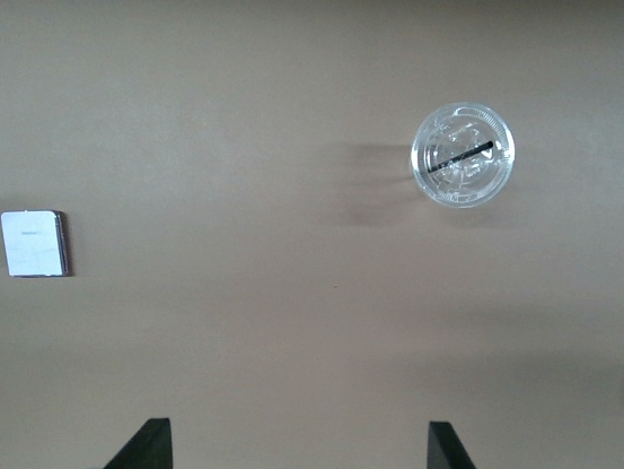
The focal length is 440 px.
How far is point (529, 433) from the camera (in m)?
0.606
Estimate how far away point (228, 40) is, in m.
0.537
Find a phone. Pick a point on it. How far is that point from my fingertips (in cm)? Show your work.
Where the fingertips would meet: at (304, 432), depth ≈ 16.4 cm
Phone: at (34, 243), depth ≈ 56.3 cm
Ahead = object depth - fingertip depth = 56.3 - 16.4 = 39.9 cm
Right of the fingertips ≈ -37.9 cm
Down from the fingertips ≈ -9.8 cm
Total distance = √(ahead² + right² + down²) = √(39.9² + (-37.9)² + (-9.8)²) = 55.9 cm
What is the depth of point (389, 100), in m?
0.543
